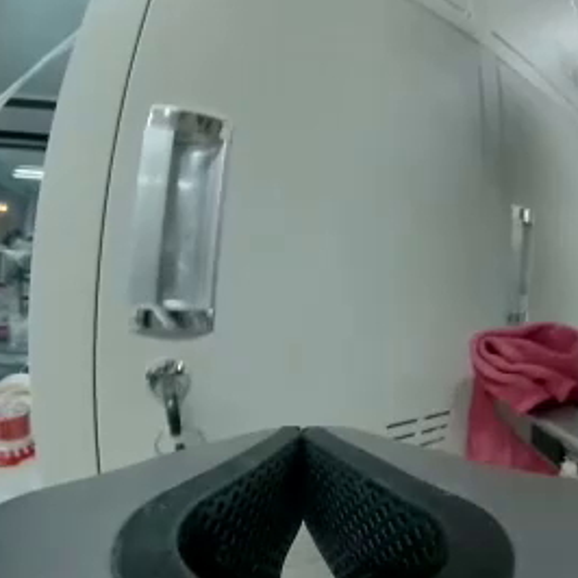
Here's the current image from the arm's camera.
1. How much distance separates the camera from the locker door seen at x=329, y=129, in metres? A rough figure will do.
0.18 metres
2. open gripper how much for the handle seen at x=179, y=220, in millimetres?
40 millimetres
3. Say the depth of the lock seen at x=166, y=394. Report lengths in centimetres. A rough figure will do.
15 centimetres
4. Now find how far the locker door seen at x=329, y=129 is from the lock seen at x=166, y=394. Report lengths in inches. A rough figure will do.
7 inches
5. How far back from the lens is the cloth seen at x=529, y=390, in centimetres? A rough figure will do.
16 centimetres
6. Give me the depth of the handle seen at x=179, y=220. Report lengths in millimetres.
150 millimetres
